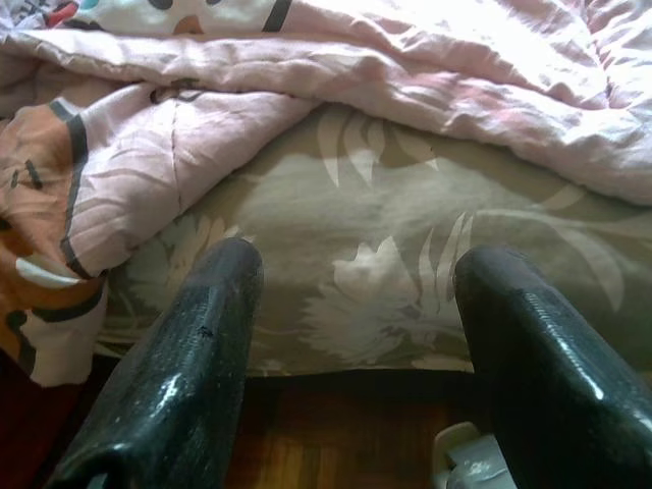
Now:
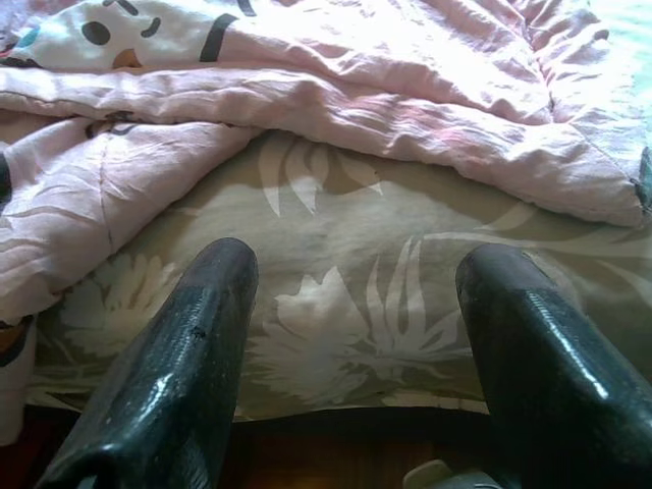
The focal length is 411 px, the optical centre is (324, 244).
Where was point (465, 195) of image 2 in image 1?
[518, 174]
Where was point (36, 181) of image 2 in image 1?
[108, 144]
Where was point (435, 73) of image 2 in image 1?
[496, 54]
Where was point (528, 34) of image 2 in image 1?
[586, 14]
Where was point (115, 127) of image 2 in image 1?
[181, 94]
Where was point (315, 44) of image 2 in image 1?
[378, 19]
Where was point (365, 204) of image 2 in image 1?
[420, 178]
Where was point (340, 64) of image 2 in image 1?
[403, 41]
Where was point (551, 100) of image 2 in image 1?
[609, 85]
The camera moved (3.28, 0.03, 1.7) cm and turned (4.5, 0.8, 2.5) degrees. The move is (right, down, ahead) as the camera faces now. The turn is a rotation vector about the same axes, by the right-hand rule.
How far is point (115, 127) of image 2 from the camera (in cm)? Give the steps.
In image 1: (181, 94)
Lens distortion: small
Without the rotation = (181, 94) rotated by (-4.5, -0.8, -2.5) degrees = (173, 135)
Disparity in x = 173 - 115 = 58 px
Pixels from centre = 173 - 324 = -151 px
Depth = (focal length × move right - pixels from centre × move ahead) / disparity = (411 × 3.28 - (-151) × 1.7) / 58 = (1348.08 - (-256.7)) / 58 = 1604.78 / 58 = 27.7 cm
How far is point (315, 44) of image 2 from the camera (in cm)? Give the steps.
In image 1: (378, 19)
Lens distortion: small
Without the rotation = (378, 19) rotated by (-4.5, -0.8, -2.5) degrees = (361, 58)
Disparity in x = 361 - 315 = 46 px
Pixels from centre = 361 - 324 = 37 px
Depth = (focal length × move right - pixels from centre × move ahead) / disparity = (411 × 3.28 - 37 × 1.7) / 46 = (1348.08 - 62.9) / 46 = 1285.18 / 46 = 27.9 cm
